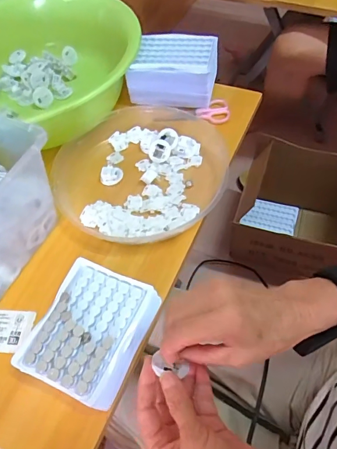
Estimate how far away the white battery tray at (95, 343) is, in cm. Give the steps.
Edges: (116, 273), (57, 389)
True size ≈ 14.0 cm
Apparent size = sqrt((116 - 57)^2 + (389 - 273)^2) = 130 px
Focal length ≈ 390 px
Distance from the camera = focal length * true size / apparent size = 390 * 14.0 / 130 = 42.0 cm
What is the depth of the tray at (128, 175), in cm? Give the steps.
Edges: (50, 172), (227, 172)
True size ≈ 24.9 cm
Apparent size = 227 - 50 = 177 px
Distance from the camera = focal length * true size / apparent size = 390 * 24.9 / 177 = 54.9 cm
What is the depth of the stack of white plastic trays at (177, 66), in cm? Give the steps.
Edges: (125, 74), (216, 73)
True size ≈ 14.5 cm
Apparent size = sqrt((216 - 125)^2 + (74 - 73)^2) = 91 px
Distance from the camera = focal length * true size / apparent size = 390 * 14.5 / 91 = 62.1 cm
